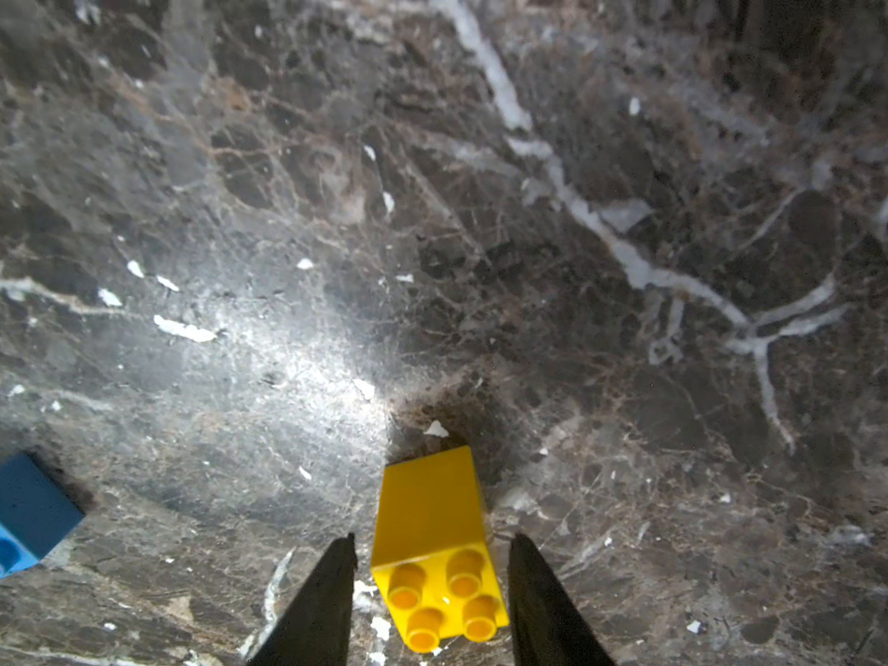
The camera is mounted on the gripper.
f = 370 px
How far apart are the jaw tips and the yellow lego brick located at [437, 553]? roughly 0.4 cm
